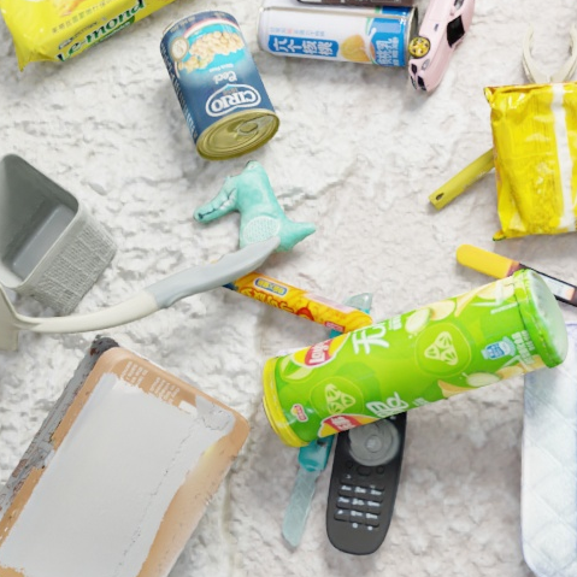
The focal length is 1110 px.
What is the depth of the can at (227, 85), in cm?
95.4
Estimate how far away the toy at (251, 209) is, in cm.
93.5
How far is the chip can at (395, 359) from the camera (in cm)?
80.6
